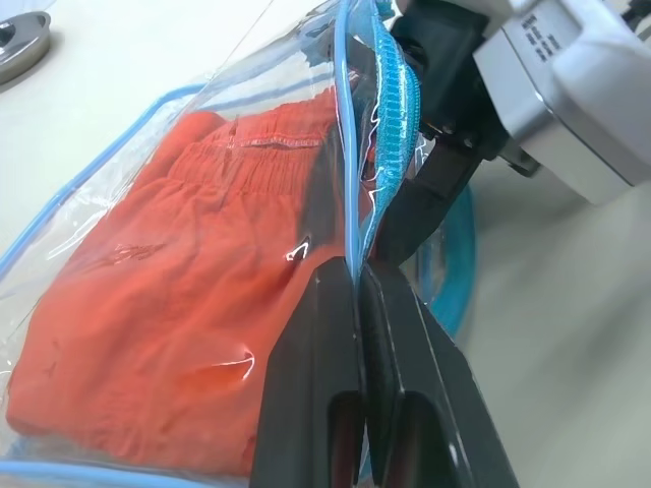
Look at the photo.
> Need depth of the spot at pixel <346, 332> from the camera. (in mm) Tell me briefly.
66 mm or so.
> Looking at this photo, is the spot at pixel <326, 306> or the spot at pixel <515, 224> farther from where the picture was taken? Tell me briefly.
The spot at pixel <515, 224> is further.
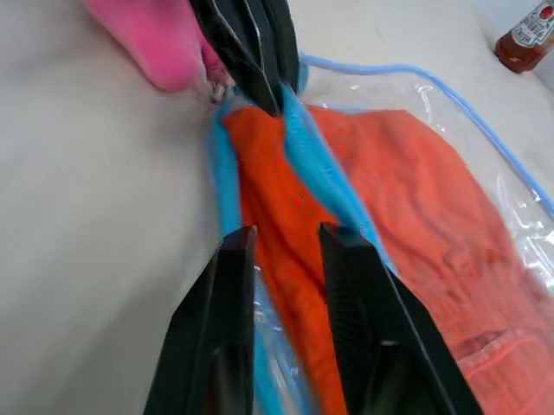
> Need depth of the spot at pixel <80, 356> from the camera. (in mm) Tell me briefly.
118 mm or so.
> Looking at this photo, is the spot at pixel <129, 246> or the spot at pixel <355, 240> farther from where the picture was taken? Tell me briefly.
The spot at pixel <129, 246> is further.
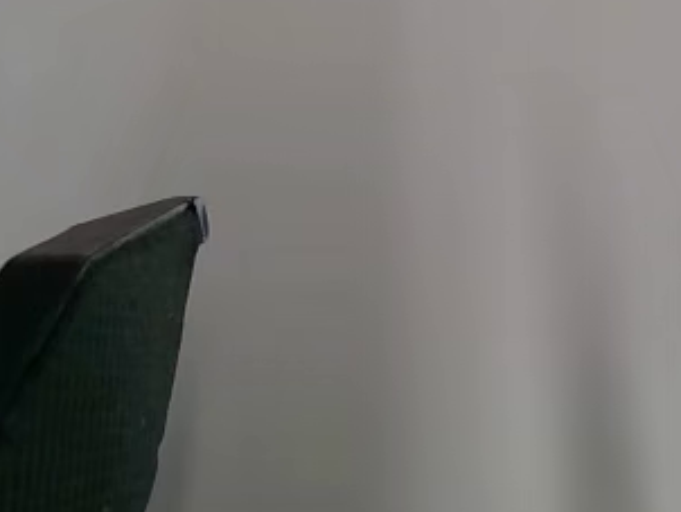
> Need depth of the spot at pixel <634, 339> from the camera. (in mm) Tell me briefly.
167 mm or so.
